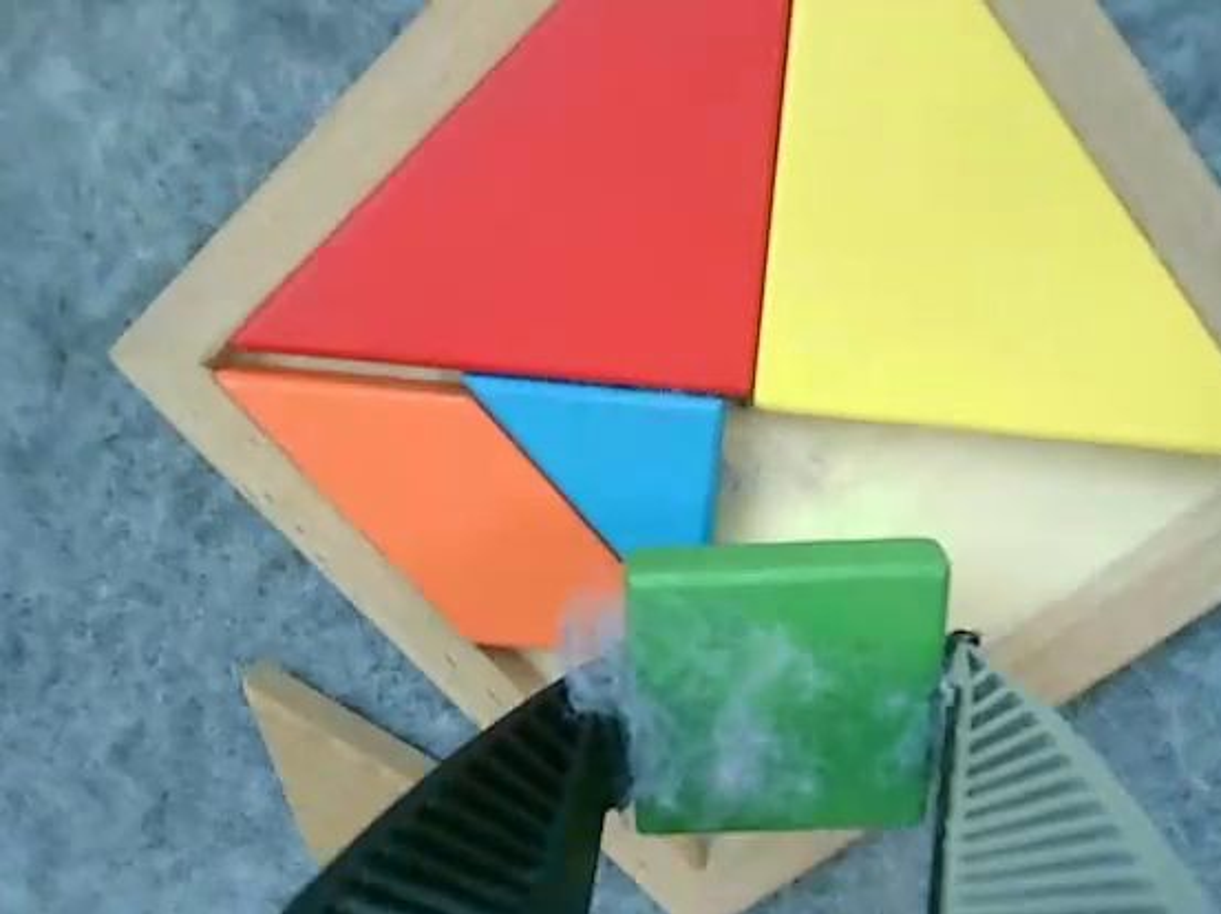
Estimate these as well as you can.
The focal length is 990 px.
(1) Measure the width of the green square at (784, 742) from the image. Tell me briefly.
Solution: Around 3.5 centimetres, I'd say.
